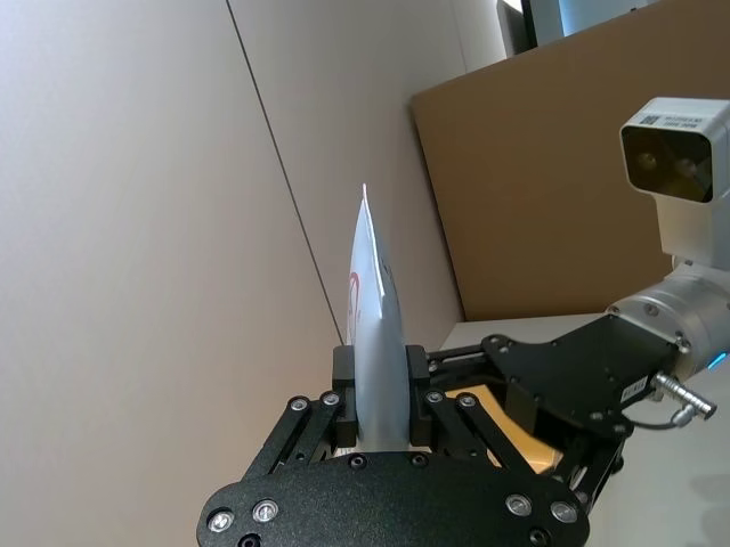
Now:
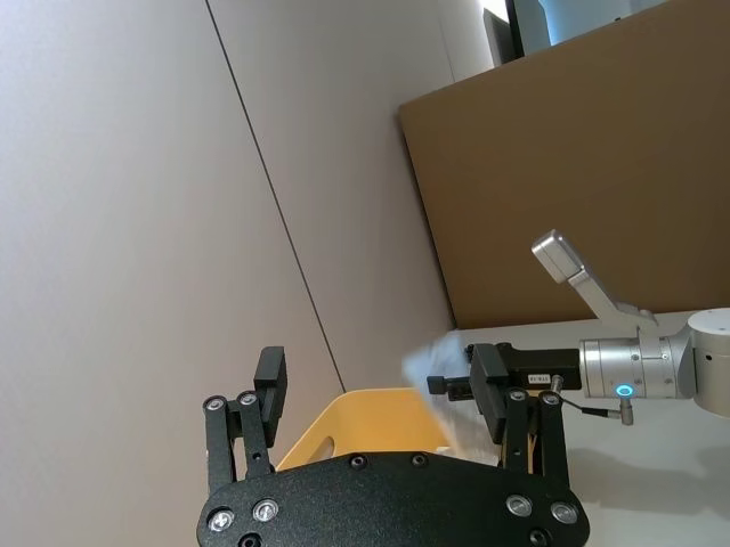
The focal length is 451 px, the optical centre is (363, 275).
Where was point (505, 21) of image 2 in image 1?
[519, 11]
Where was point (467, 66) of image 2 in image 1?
[479, 57]
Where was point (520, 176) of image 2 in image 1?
[533, 168]
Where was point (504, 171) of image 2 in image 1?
[517, 163]
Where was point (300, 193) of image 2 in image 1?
[313, 182]
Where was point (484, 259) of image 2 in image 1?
[494, 251]
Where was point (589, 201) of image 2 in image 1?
[602, 194]
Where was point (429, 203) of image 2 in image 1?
[440, 194]
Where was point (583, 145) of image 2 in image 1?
[597, 137]
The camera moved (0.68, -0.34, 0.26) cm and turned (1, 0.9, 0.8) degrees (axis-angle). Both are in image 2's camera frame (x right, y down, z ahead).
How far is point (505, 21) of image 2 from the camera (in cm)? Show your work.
In image 1: (519, 11)
Lens distortion: small
Without the rotation = (519, 11) rotated by (-1, -0.9, -0.8) degrees = (506, 21)
Shift in x = 506 − 505 = 1 px, too small to triangulate
Depth by eye ≈ 227.7 cm
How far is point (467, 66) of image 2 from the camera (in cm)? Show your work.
In image 1: (479, 57)
Lens distortion: small
Without the rotation = (479, 57) rotated by (-1, -0.9, -0.8) degrees = (468, 66)
Shift in x = 468 − 467 = 1 px, too small to triangulate
Depth by eye ≈ 154.0 cm
